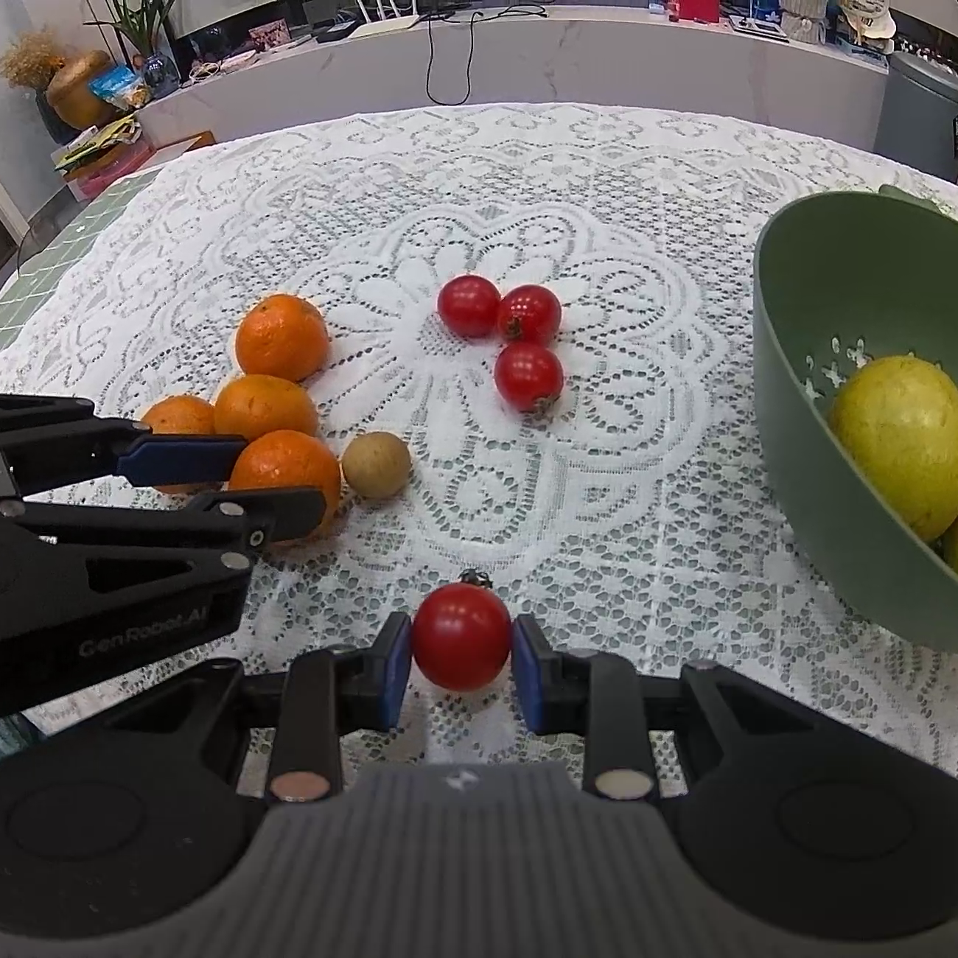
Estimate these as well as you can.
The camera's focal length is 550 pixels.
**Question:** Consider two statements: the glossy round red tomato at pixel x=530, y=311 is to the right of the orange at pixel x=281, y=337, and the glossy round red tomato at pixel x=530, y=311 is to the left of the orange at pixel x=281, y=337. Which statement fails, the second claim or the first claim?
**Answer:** the second claim

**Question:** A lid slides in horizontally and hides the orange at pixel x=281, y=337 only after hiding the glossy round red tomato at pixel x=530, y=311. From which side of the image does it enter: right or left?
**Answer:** right

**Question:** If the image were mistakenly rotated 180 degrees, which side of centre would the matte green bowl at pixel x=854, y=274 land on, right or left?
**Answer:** left

